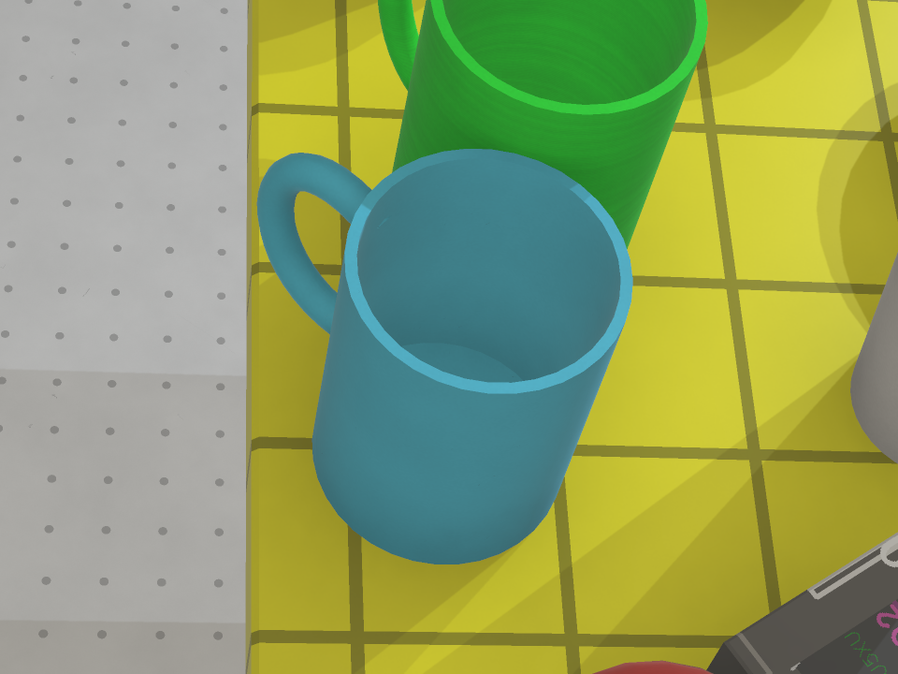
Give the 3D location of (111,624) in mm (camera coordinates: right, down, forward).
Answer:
(-215, 183, 1368)

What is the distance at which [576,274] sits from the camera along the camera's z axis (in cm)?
55.1

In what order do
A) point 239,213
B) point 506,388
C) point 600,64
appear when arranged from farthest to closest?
point 239,213 > point 600,64 > point 506,388

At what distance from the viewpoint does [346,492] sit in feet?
1.86

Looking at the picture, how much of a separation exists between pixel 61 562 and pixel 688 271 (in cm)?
83.0

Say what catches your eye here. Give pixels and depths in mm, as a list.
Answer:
- mug (465, 307): 592 mm

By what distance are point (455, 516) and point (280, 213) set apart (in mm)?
92

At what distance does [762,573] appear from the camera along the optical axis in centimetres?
58.9

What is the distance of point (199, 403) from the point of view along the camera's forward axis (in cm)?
146.0

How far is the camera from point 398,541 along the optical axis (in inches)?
22.42

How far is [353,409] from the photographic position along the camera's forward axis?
53.5 centimetres

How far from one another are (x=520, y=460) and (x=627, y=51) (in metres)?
0.13

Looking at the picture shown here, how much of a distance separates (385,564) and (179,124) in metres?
1.04

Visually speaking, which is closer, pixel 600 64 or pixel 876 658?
pixel 876 658

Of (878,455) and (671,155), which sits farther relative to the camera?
(671,155)

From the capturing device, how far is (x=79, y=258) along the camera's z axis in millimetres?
1507

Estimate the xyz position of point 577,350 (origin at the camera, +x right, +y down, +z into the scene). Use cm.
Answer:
(3.4, 0.4, 56.5)

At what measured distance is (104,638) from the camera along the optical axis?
1.36 meters
